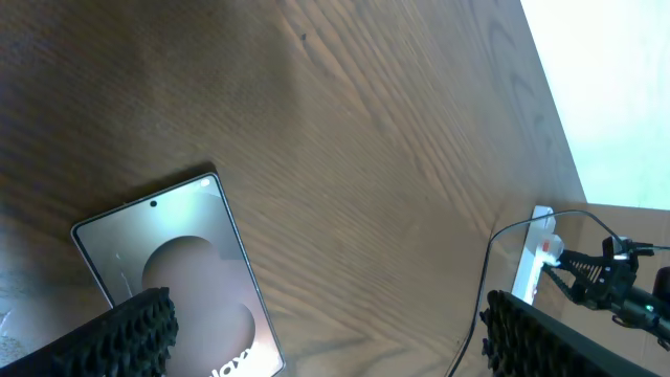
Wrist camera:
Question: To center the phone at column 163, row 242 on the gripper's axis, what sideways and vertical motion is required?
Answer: 9.7 centimeters left, then 3.8 centimeters down.

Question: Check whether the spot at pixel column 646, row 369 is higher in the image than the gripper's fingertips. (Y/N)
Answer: N.

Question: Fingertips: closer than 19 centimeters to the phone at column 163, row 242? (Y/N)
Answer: Y.

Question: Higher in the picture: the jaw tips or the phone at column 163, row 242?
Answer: The phone at column 163, row 242.

